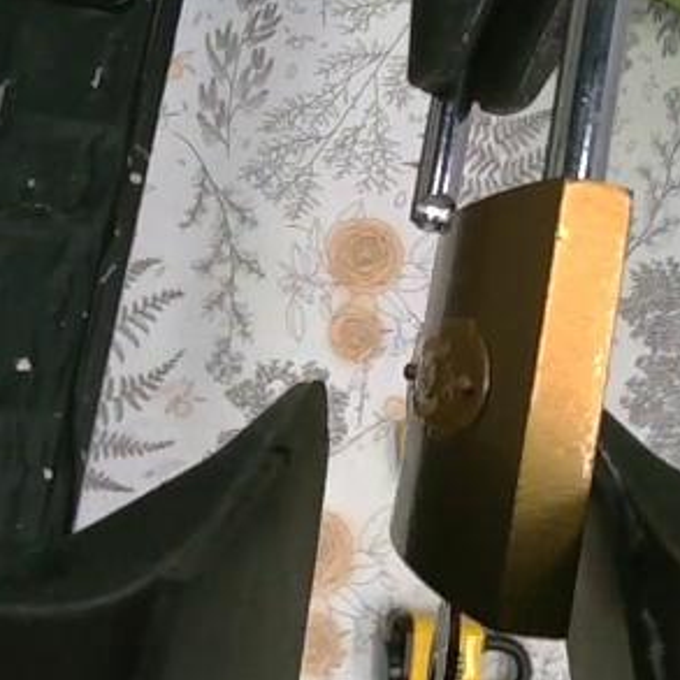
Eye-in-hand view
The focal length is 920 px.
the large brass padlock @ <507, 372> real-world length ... 50 mm
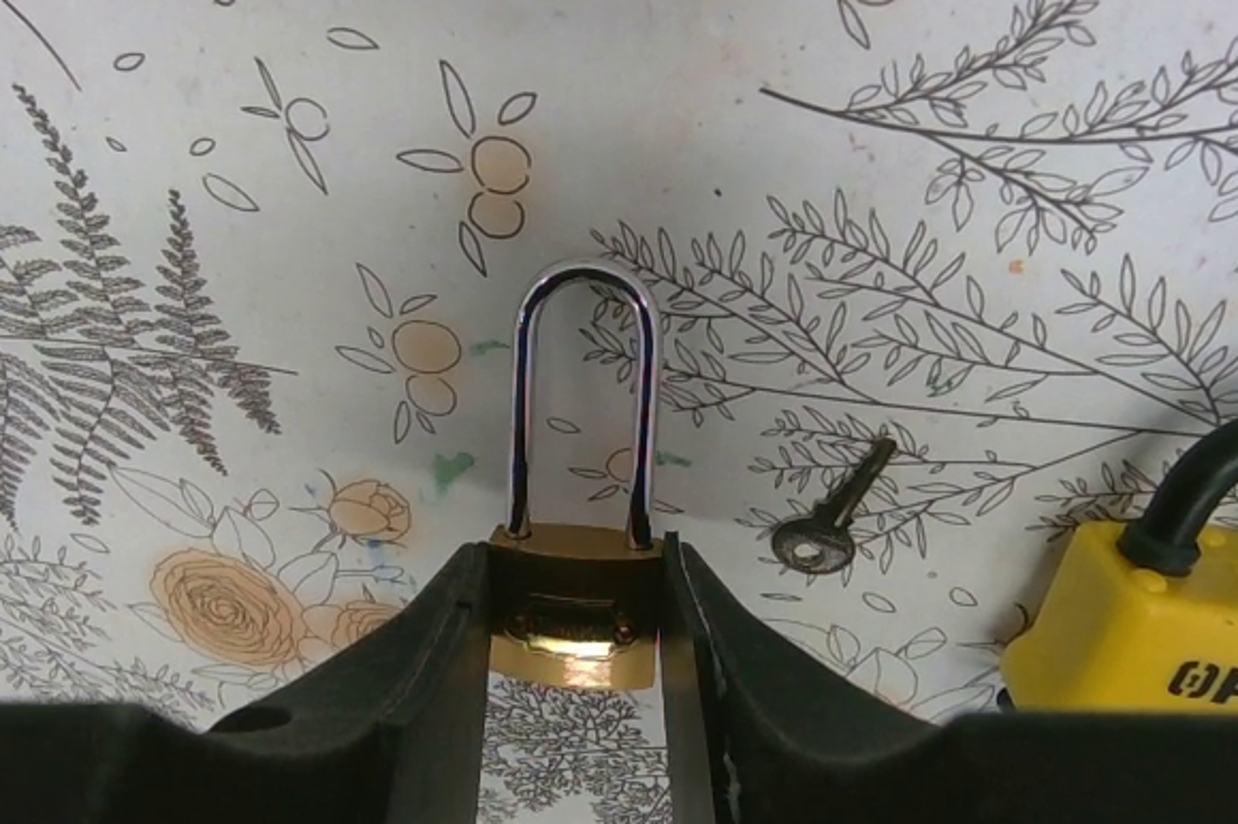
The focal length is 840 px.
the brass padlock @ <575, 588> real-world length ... 70 mm
